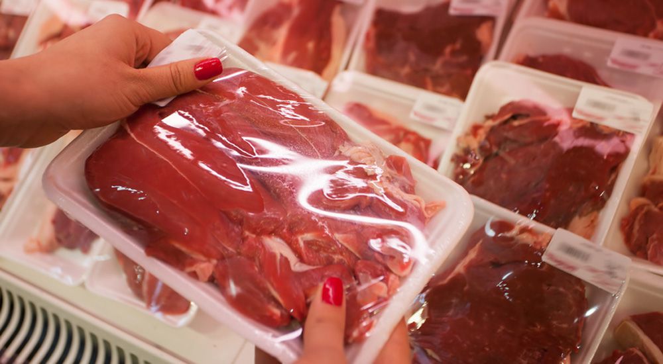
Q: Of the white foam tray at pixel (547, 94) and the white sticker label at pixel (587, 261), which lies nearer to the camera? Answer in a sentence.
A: Pretty sure it's the white sticker label.
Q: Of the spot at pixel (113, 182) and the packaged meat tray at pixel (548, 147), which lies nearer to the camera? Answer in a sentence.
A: Pretty sure it's the spot at pixel (113, 182).
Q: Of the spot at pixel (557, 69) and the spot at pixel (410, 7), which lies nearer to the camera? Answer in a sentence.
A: Pretty sure it's the spot at pixel (557, 69).
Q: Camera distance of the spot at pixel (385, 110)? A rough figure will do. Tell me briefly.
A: 75 cm, roughly.
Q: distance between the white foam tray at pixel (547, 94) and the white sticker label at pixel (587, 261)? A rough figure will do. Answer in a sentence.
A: It comes to 20 cm.
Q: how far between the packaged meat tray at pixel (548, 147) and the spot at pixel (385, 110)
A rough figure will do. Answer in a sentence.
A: That's roughly 20 cm.
